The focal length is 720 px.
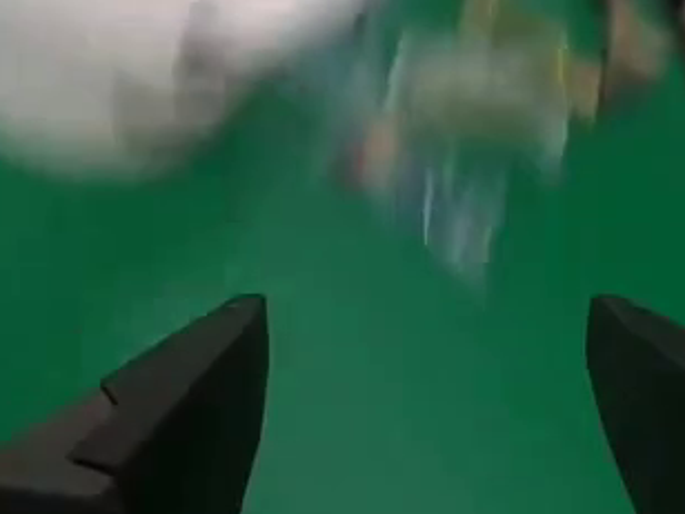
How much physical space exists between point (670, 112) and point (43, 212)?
0.825ft

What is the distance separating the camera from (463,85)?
270 mm

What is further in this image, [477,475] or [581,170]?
[581,170]

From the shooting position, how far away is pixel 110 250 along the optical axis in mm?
211

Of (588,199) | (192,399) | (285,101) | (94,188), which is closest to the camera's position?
(192,399)

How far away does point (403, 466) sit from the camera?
21.9cm

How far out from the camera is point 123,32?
0.451ft

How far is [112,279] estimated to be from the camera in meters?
0.209

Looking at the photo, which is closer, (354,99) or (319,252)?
(319,252)

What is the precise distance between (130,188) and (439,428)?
0.120 m

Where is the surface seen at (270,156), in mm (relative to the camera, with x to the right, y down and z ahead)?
(-24, -33, 236)

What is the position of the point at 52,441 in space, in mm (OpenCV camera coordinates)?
(-25, 16, 65)

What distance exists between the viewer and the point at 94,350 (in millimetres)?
202

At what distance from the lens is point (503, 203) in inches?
10.22

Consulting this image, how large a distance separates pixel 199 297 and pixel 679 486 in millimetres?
157

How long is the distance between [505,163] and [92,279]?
0.491 feet

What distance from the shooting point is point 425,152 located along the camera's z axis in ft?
0.838

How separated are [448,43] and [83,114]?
14.4 cm

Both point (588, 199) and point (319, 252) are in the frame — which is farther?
point (588, 199)

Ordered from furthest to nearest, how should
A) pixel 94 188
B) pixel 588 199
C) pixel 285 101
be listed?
1. pixel 588 199
2. pixel 285 101
3. pixel 94 188

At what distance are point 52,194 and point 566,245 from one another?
0.175 metres

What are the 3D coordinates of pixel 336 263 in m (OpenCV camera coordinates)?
(-0.002, 0.002, 0.232)

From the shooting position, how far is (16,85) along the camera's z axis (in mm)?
184
